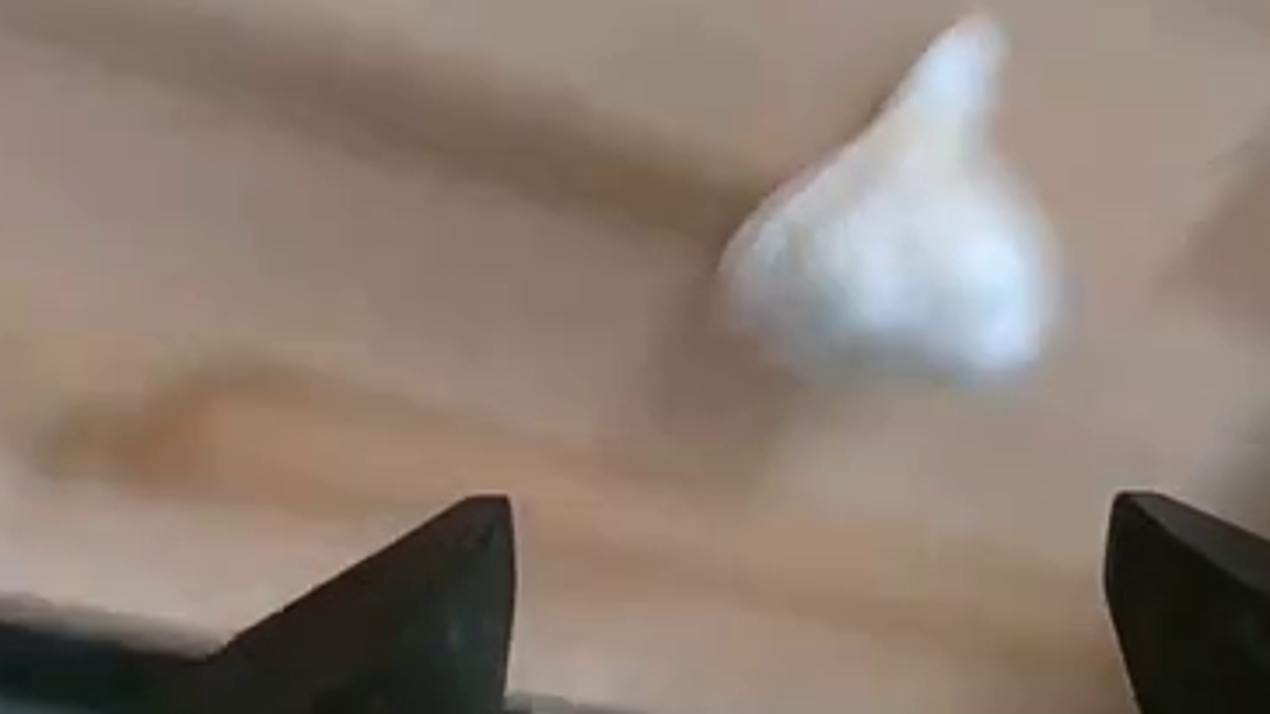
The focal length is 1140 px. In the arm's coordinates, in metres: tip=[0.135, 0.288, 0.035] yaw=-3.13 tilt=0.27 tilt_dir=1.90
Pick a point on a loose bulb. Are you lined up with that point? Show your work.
Loose bulb: pixel (897, 243)
Going straight down, the gripper lands at: (801, 367)
Offset right in the picture: about 0.008 m
Offset up in the picture: about 0.021 m
Picture right, in the arm's axes = (cos(yaw), sin(yaw)) = (cos(-3.13), sin(-3.13)) = (-1.000, -0.012)
Picture up, in the arm's axes = (-sin(yaw), cos(yaw)) = (0.012, -1.000)
Move = offset right * picture right + offset up * picture up = 0.008 * (-1.000, -0.012) + 0.021 * (0.012, -1.000) = (-0.008, -0.021) m
Goal = tip + move = (0.135, 0.288) + (-0.008, -0.021) = (0.127, 0.267) m
Length of the move = sqrt((-0.008)^2 + (-0.021)^2) = 0.022 m
Lined up (within 0.02 m)? 0.022 >= 0.02, so no
